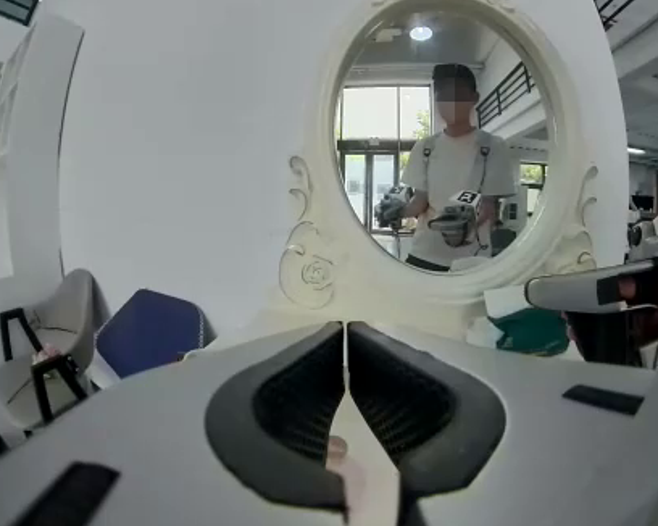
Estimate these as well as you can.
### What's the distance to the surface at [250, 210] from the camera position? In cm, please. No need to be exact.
The camera is 49 centimeters from the surface at [250, 210].

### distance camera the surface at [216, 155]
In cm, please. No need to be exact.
48 centimeters or so.

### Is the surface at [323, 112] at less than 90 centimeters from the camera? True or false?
True.

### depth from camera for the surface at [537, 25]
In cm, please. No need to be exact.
Its depth is about 23 centimeters.

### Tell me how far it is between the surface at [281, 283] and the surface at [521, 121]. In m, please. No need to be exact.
Straight line: 0.58 meters.

